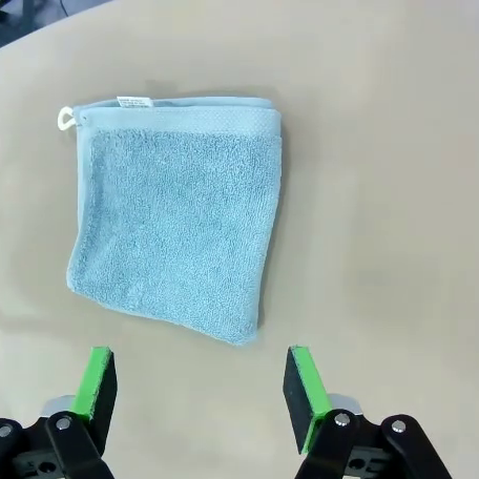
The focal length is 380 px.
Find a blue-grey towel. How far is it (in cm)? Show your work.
Position in the image: (180, 242)
Edges: (170, 99), (170, 321)
Apparent size = 321 - 99 = 222 px
Real size ≈ 18.5 cm
Depth = focal length * real size / apparent size = 380 * 18.5 / 222 = 31.7 cm
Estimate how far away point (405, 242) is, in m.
0.244
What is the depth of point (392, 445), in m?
0.083
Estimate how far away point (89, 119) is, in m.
0.315
